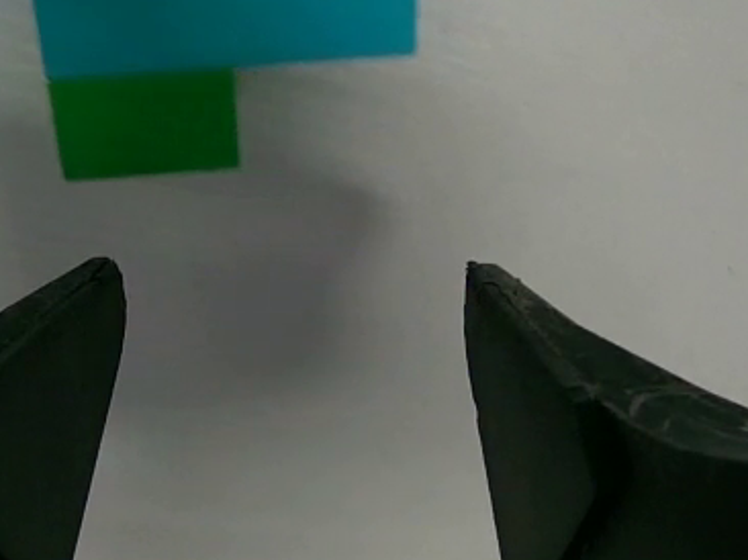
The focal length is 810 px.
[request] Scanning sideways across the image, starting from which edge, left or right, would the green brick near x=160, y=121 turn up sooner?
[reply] left
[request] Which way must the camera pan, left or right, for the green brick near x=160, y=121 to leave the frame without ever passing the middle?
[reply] right
